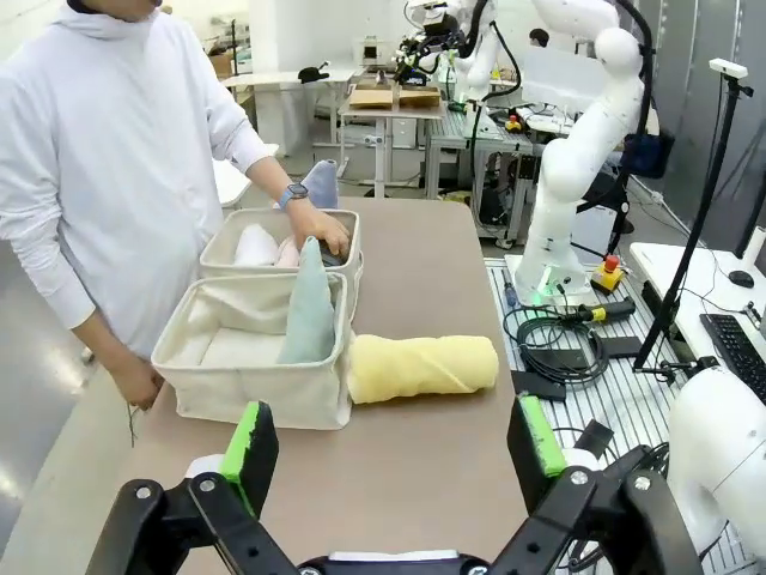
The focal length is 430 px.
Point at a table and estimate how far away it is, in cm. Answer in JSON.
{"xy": [419, 480], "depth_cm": 55.5}
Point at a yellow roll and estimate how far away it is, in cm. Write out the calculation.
Location: (421, 368)
Edge pixels: (350, 369), (498, 369)
Size in pixels = 498 - 350 = 148 px
True size ≈ 22.7 cm
Depth = focal length * true size / size in pixels = 430 * 22.7 / 148 = 66.0 cm
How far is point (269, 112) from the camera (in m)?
3.959
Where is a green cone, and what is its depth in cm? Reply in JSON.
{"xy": [309, 306], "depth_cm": 63.5}
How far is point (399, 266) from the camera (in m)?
0.968
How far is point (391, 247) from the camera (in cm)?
103.1
